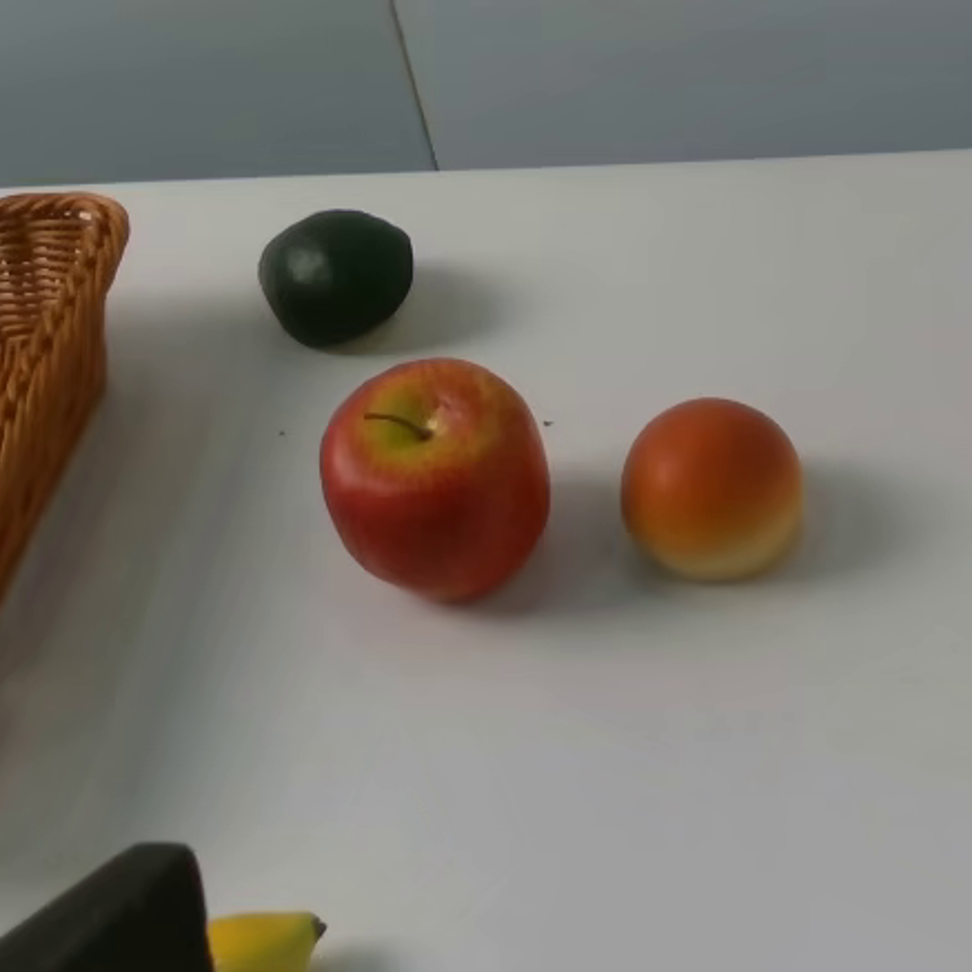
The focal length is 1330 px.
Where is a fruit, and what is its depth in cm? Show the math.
Position in the image: (433, 476)
Edge pixels: (385, 372), (492, 587)
Span in pixels = sqrt((492 - 385)^2 + (587 - 372)^2) = 240 px
Physical span: about 8.3 cm
Depth = focal length * physical span / span in pixels = 1330 * 8.3 / 240 = 46.0 cm
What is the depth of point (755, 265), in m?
0.602
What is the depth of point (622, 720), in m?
0.448
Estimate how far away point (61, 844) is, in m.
0.437
